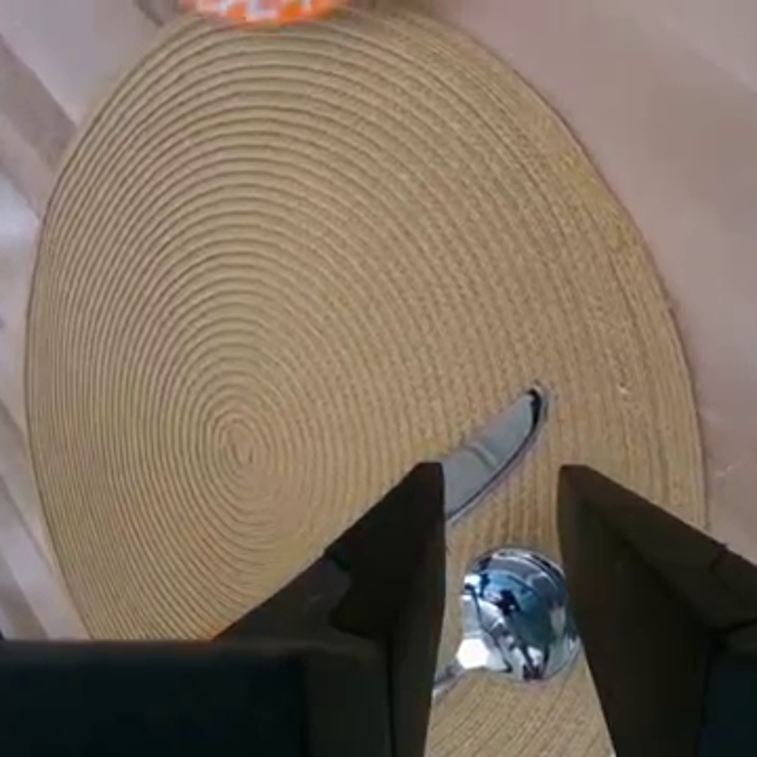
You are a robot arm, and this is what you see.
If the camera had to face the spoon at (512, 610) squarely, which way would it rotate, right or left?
Right
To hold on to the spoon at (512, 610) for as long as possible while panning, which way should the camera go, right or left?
Right
